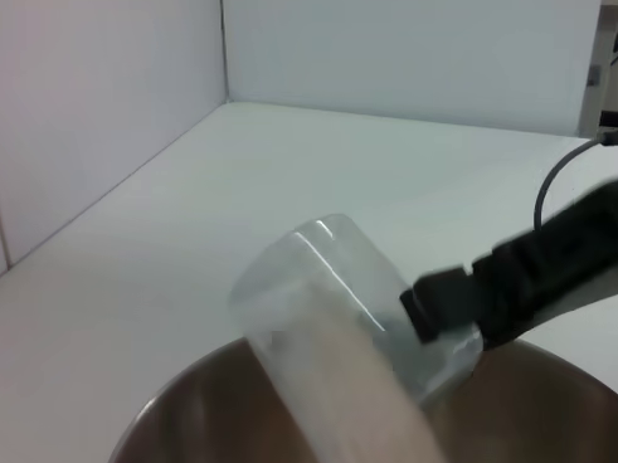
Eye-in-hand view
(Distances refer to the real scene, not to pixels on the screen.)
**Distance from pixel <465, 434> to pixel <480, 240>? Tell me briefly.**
Somewhere around 0.261 metres.

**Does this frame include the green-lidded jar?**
No

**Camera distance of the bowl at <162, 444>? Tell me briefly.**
Maybe 0.331 metres.

